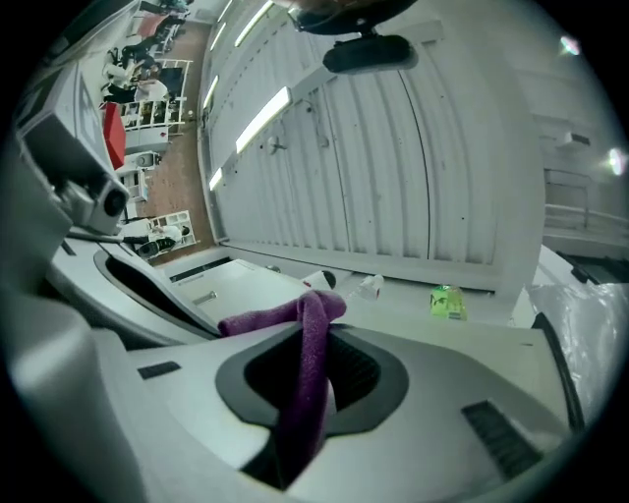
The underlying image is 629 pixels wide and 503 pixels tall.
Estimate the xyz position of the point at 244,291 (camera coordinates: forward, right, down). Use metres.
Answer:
(0.300, -0.157, 0.093)

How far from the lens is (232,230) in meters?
3.541

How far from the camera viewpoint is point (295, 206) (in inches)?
70.25

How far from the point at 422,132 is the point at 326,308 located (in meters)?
1.289

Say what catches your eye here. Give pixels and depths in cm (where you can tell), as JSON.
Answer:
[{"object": "green bottle", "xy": [445, 300], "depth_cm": 22.0}, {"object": "cloth", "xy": [309, 363]}]

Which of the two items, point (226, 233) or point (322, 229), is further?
point (226, 233)

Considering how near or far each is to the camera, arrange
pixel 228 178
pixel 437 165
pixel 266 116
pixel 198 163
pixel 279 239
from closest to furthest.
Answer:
pixel 437 165
pixel 266 116
pixel 279 239
pixel 228 178
pixel 198 163

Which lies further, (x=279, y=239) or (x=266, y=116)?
(x=279, y=239)

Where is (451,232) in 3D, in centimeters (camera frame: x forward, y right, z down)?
(83.0, 95.6, -11.7)

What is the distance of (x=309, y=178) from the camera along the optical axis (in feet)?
4.966

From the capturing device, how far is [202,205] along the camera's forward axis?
358.0 cm

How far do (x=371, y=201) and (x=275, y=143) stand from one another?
3.314 feet

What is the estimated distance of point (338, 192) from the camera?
1337 mm

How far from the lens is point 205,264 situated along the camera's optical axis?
10.297ft

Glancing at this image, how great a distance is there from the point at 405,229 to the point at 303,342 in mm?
1217

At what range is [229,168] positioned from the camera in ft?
9.006

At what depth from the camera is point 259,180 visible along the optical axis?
83.84 inches

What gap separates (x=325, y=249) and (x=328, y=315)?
1.556 meters
